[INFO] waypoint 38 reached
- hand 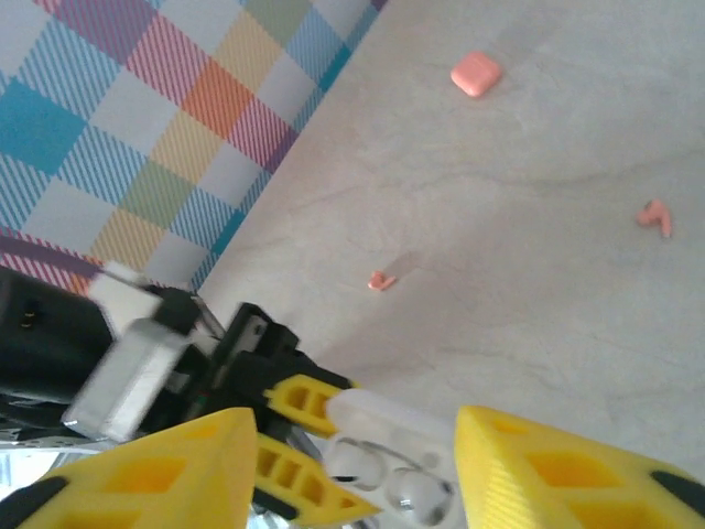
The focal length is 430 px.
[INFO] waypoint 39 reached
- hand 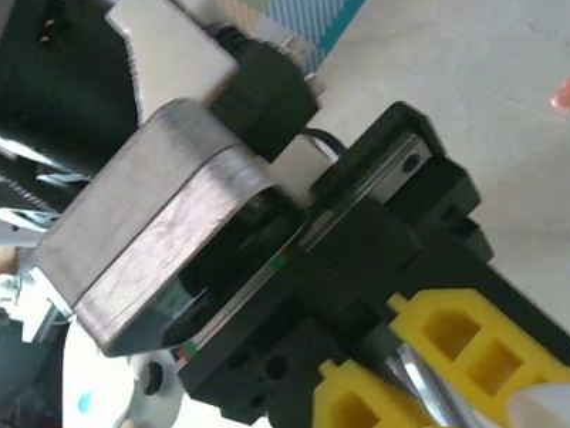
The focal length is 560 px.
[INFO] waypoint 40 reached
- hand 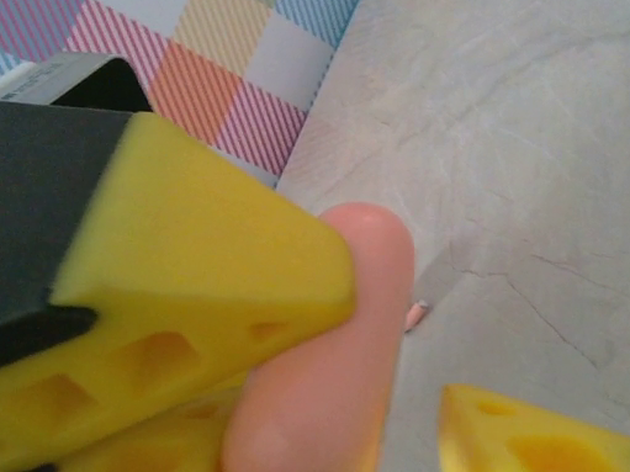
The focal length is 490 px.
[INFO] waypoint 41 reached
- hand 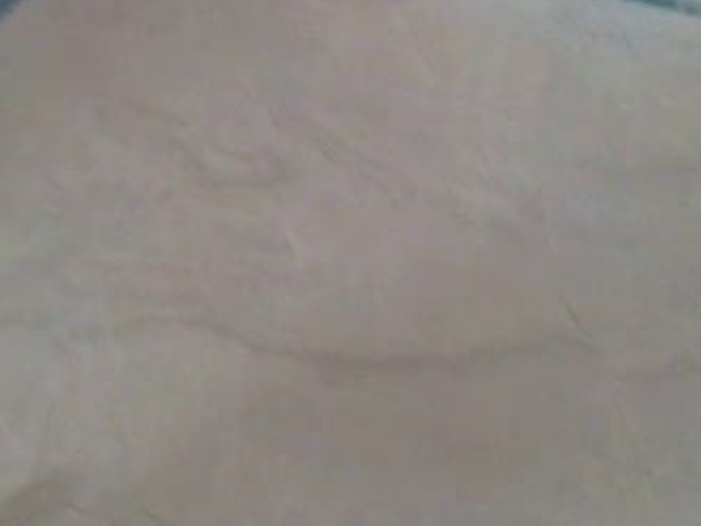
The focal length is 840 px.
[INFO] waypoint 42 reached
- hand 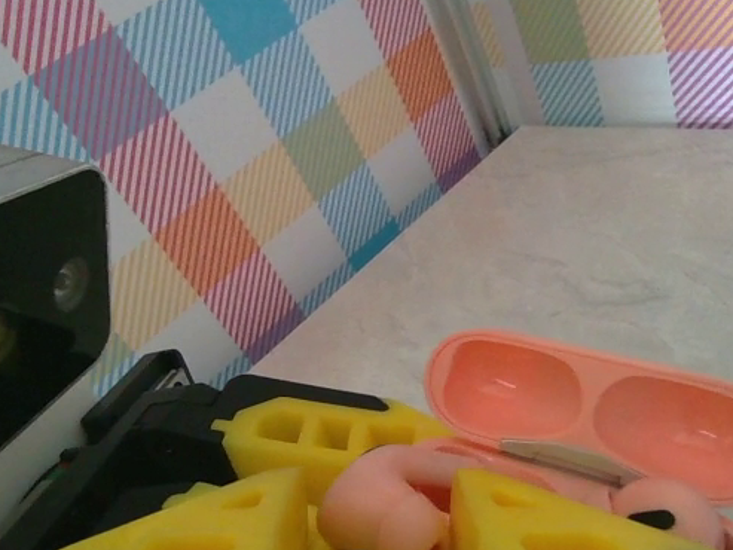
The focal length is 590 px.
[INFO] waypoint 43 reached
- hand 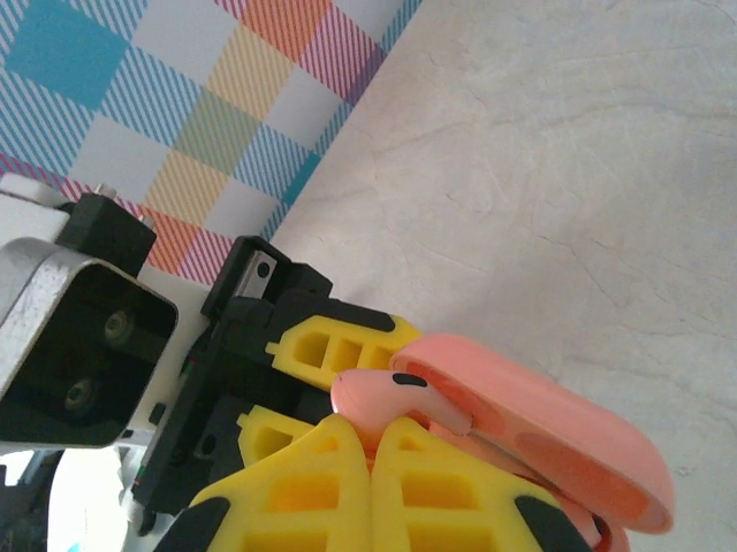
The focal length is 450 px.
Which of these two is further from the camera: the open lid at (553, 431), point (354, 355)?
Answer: point (354, 355)
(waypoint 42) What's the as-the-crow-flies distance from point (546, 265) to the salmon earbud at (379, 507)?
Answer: 48.9 centimeters
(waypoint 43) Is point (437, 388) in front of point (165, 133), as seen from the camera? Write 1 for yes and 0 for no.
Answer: 1
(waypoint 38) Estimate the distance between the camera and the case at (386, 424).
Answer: 16.4 centimeters
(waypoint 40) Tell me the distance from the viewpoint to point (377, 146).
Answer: 37.0 centimeters
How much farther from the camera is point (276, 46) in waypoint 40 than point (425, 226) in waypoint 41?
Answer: 7.9 centimeters
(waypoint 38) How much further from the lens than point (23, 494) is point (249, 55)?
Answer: 60.5 centimeters
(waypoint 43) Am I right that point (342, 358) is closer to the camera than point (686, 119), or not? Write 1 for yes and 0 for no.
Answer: 1
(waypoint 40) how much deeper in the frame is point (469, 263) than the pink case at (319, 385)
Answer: 17.3 centimeters
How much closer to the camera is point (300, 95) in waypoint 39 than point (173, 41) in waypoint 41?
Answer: 52.3 centimeters
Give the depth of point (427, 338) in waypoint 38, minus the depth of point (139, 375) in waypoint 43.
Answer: 32.2 centimeters
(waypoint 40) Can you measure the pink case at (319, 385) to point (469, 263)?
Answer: 18.9 centimeters
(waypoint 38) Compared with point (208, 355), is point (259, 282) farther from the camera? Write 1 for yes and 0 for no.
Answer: 1
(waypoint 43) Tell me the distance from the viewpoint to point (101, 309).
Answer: 10.4 centimeters
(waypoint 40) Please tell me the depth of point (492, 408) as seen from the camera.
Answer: 7.8 centimeters
